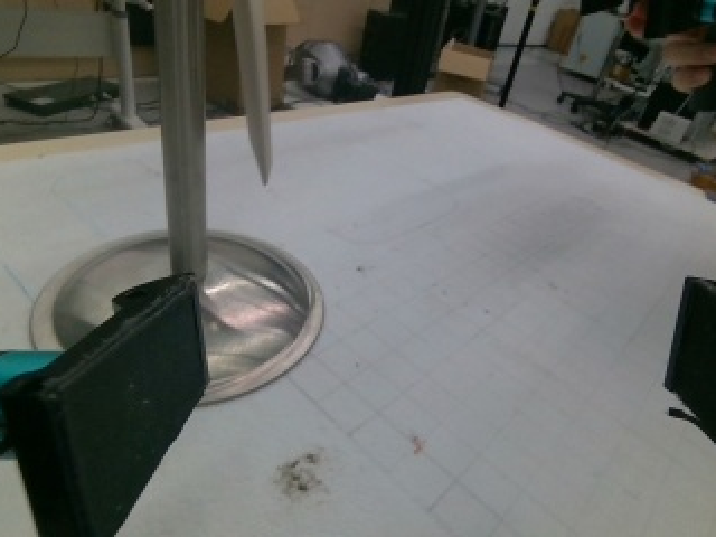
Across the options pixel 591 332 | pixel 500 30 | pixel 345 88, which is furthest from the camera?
pixel 500 30

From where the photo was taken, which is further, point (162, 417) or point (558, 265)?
point (558, 265)

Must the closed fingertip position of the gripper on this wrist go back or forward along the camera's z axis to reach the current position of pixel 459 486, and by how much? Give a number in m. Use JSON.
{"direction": "forward", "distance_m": 0.095}

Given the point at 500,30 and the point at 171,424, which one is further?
the point at 500,30

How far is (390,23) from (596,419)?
2856 mm

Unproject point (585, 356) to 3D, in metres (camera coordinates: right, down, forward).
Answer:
(0.142, 0.055, 0.293)

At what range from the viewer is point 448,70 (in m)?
2.493

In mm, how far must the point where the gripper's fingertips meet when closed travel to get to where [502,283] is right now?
253

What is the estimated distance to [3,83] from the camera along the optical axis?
1905 millimetres

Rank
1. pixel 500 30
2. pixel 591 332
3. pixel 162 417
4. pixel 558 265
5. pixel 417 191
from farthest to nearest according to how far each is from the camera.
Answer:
pixel 500 30
pixel 417 191
pixel 558 265
pixel 591 332
pixel 162 417

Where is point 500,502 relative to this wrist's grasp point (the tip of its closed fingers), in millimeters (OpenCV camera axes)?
(44, 94, 92)

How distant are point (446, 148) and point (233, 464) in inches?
17.83

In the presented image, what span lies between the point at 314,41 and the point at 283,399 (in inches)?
97.16

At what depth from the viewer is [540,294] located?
0.344 m

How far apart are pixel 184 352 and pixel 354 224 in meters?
0.306

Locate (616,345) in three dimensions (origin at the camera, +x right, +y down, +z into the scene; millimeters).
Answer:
(170, 51, 308)

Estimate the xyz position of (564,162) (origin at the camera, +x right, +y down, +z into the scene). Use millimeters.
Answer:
(268, -137, 609)

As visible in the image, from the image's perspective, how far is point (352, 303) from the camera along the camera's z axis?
0.301 metres

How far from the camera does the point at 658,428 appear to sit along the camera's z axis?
25.3 centimetres

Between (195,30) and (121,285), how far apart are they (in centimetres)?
14.5

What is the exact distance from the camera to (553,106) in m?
3.309

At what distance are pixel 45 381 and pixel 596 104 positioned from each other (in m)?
3.730

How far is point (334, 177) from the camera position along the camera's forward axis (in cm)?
44.7

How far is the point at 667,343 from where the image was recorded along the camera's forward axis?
320 mm

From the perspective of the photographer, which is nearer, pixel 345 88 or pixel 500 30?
pixel 345 88

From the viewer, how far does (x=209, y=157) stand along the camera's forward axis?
44.0 centimetres

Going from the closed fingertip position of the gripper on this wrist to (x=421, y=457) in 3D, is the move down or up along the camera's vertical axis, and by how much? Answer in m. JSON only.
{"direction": "down", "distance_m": 0.079}
